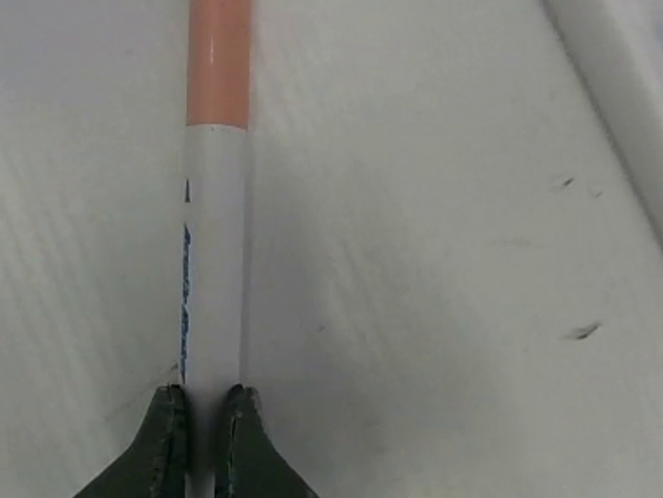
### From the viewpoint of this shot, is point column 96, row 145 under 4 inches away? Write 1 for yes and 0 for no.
0

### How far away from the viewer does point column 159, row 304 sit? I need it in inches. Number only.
5.7

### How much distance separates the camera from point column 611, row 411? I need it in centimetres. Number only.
15.6

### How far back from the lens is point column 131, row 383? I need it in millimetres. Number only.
146

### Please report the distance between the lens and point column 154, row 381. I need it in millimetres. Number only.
146

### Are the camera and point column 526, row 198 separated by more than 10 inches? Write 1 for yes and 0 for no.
0

